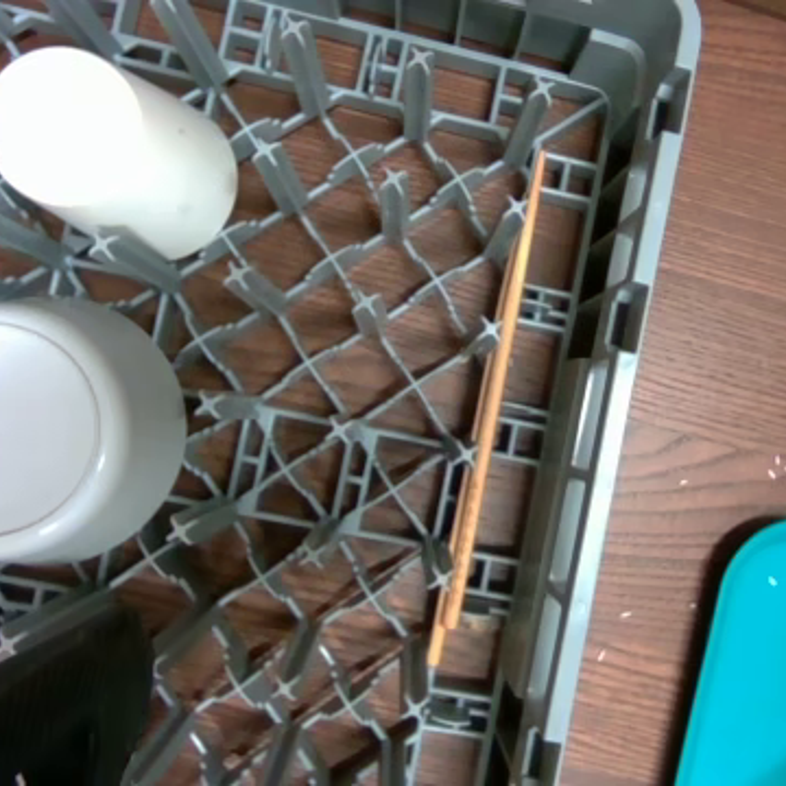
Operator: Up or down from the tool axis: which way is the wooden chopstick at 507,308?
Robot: down
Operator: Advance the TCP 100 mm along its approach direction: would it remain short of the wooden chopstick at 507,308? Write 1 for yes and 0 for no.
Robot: 1
